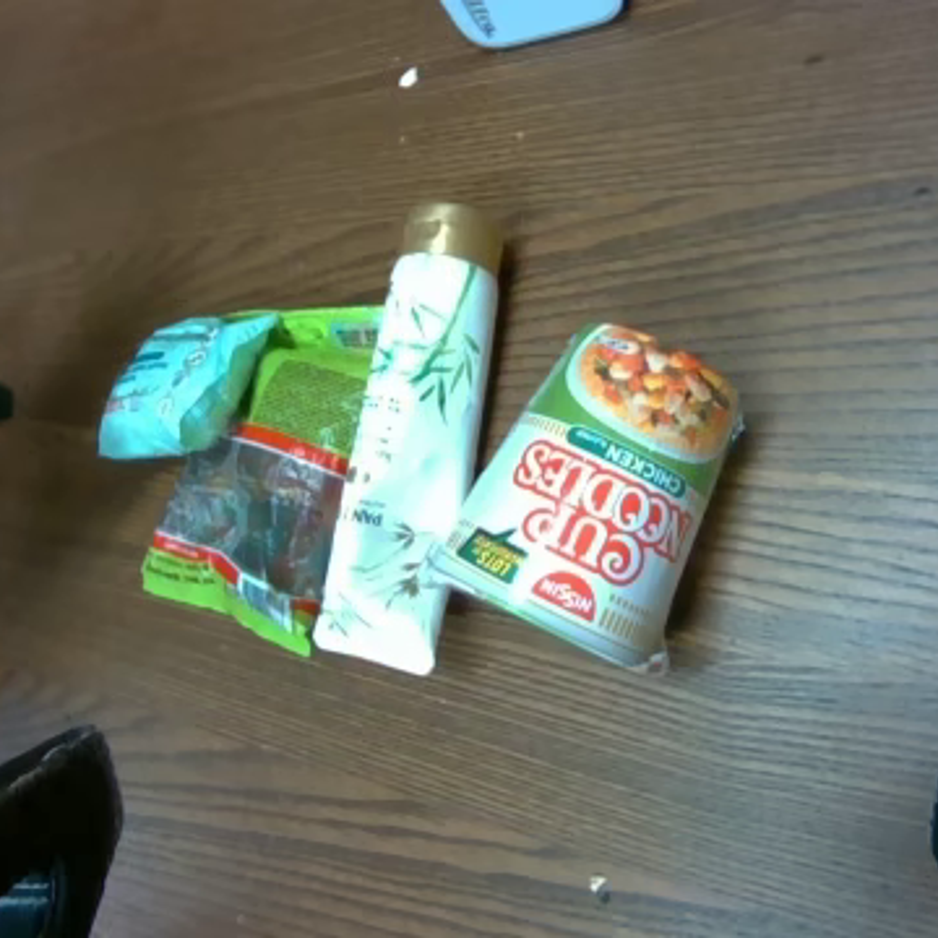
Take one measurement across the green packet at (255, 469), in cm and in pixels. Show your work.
Actual size ≈ 15.8 cm
Edge pixels: (226, 612), (288, 314)
Size in the image = √((288 - 226)² + (612 - 314)²) = 304 px
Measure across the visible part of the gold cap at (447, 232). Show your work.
Actual size ≈ 4.4 cm
Edge pixels: (408, 223), (502, 245)
Size in the image = √((502 - 408)² + (245 - 223)²) = 97 px
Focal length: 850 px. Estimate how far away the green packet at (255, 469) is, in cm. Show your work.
Depth = focal length · actual size / size in the image = 850 · 15.8 / 304 = 44.2 cm
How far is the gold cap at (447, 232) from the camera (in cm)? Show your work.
Depth = focal length · actual size / size in the image = 850 · 4.4 / 97 = 38.6 cm
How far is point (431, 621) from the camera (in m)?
0.357
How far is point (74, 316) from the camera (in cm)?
58.1
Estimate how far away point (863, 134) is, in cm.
34.4
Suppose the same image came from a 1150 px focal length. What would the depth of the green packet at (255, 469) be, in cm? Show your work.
Depth = focal length · actual size / size in the image = 1150 · 15.8 / 304 = 59.8 cm
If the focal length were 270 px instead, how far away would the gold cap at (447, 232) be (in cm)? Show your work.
Depth = focal length · actual size / size in the image = 270 · 4.4 / 97 = 12.2 cm
